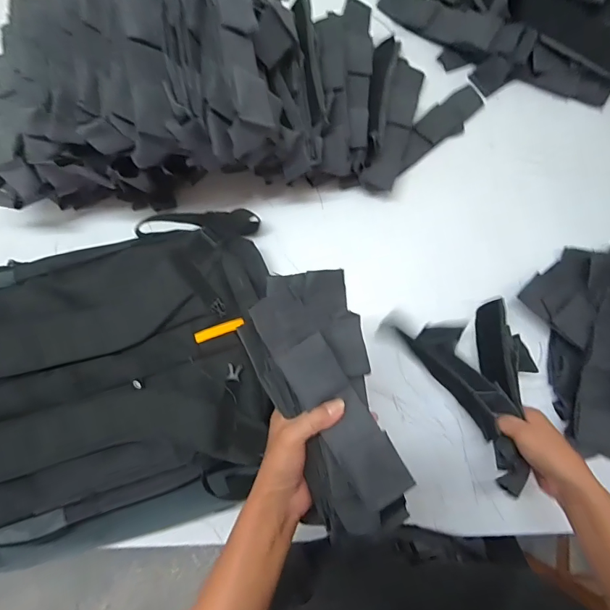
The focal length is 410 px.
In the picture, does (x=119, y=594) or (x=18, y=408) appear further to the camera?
(x=119, y=594)

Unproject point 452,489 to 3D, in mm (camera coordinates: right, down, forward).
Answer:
(189, 237, 532)

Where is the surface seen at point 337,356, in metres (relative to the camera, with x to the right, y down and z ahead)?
(0.029, 0.045, 0.362)

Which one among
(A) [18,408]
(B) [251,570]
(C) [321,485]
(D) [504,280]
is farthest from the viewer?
(D) [504,280]

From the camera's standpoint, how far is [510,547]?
0.534 metres

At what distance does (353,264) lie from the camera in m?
0.583

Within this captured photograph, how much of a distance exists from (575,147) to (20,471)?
33.38 inches

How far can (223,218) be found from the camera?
0.534m

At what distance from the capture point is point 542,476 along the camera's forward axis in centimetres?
41.9

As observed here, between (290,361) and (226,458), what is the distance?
0.174 meters

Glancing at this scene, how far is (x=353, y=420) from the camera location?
1.149 ft

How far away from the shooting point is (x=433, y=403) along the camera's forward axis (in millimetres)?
548

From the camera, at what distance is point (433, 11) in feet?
2.021

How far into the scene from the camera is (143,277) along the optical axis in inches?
19.91

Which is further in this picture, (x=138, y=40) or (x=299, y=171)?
(x=299, y=171)

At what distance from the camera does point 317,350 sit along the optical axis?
1.171ft

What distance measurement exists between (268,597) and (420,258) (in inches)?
16.78

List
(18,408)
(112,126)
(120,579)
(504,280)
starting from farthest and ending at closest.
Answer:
(120,579), (504,280), (18,408), (112,126)

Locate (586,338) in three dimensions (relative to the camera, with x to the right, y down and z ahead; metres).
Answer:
(0.346, 0.041, 0.510)

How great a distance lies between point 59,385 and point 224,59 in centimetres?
42.0

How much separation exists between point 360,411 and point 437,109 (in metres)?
0.472

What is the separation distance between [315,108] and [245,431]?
396 millimetres

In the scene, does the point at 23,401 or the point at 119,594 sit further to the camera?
the point at 119,594
